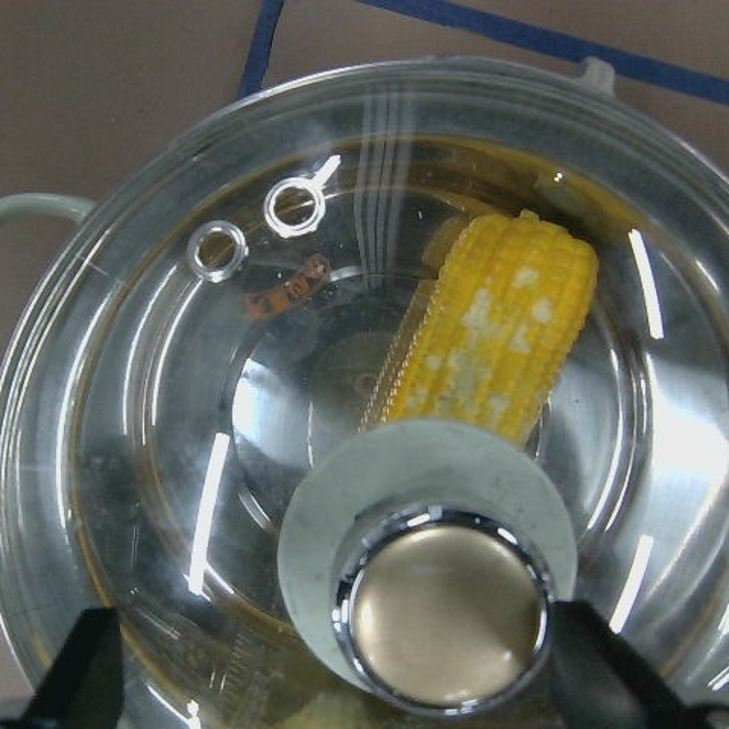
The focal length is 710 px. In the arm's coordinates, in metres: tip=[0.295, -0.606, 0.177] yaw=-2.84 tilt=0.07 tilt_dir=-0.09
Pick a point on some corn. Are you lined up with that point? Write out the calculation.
Corn: at (497, 325)
Going straight down, the gripper lands at: (330, 618)
Offset right in the image ≈ 0.055 m
Offset up in the image ≈ 0.062 m
Image right, in the arm's axes = (cos(yaw), sin(yaw)) = (cos(-2.84), sin(-2.84)) = (-0.955, -0.297)
Image up, in the arm's axes = (-sin(yaw), cos(yaw)) = (0.297, -0.955)
Move = offset right × image right + offset up × image up = 0.055 × (-0.955, -0.297) + 0.062 × (0.297, -0.955) = (-0.034, -0.076) m
Goal = tip + move = (0.295, -0.606) + (-0.034, -0.076) = (0.261, -0.682) m
Length of the move = √((-0.034)² + (-0.076)²) = 0.083 m
Lined up (within 0.02 m)? 0.083 ≥ 0.02, so no
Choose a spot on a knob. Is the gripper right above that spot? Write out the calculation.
Knob: at (441, 615)
Going straight down, the gripper lands at: (330, 618)
Offset right in the image ≈ 0.022 m
Offset up in the image ≈ 0.009 m
Image right, in the arm's axes = (cos(yaw), sin(yaw)) = (cos(-2.84), sin(-2.84)) = (-0.955, -0.297)
Image up, in the arm's axes = (-sin(yaw), cos(yaw)) = (0.297, -0.955)
Move = offset right × image right + offset up × image up = 0.022 × (-0.955, -0.297) + 0.009 × (0.297, -0.955) = (-0.018, -0.015) m
Goal = tip + move = (0.295, -0.606) + (-0.018, -0.015) = (0.277, -0.621) m
Length of the move = √((-0.018)² + (-0.015)²) = 0.023 m
Lined up (within 0.02 m)? 0.023 ≥ 0.02, so no
